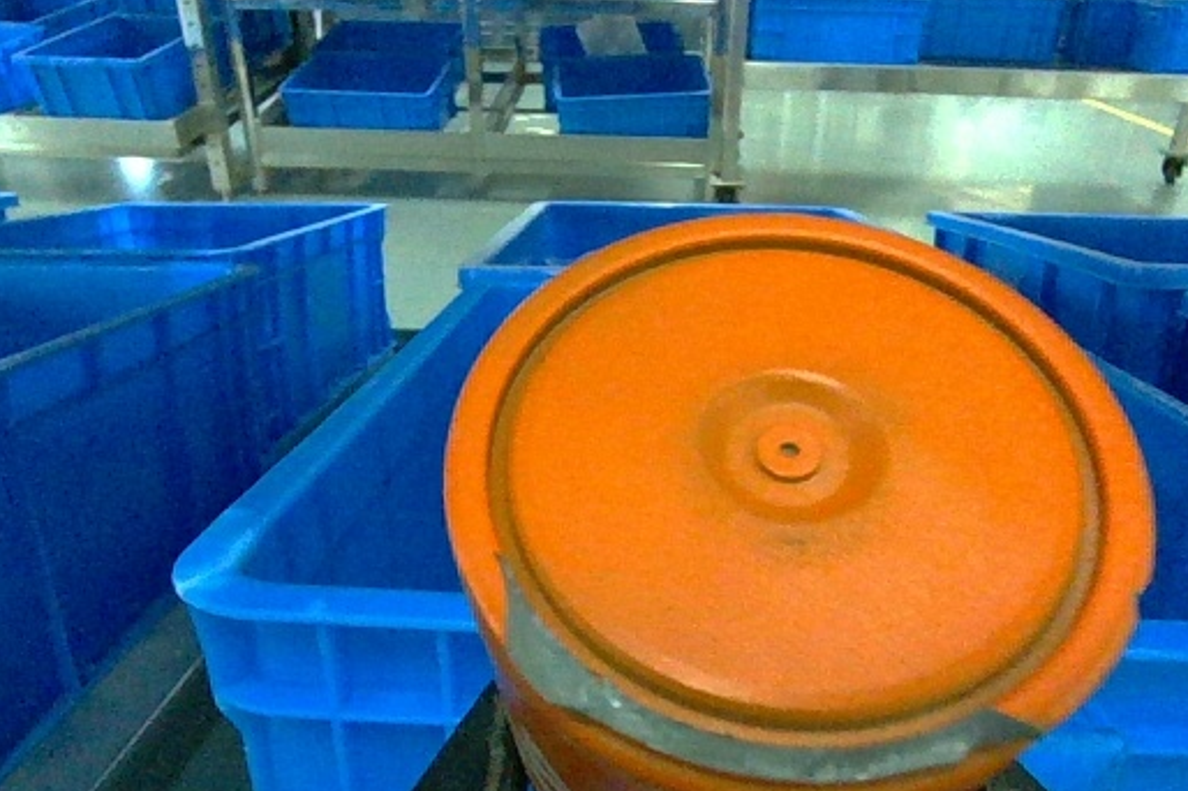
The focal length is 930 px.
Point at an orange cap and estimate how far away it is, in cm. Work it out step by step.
Position in the image: (807, 484)
Edges: (449, 479), (1145, 479)
Size in pixels = 1145 - 449 = 696 px
True size ≈ 4.7 cm
Depth = focal length · true size / size in pixels = 930 · 4.7 / 696 = 6.3 cm
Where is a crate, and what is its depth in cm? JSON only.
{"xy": [1110, 276], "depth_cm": 62.6}
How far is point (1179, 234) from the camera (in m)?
0.968
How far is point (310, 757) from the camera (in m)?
0.222
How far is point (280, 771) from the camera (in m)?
0.227
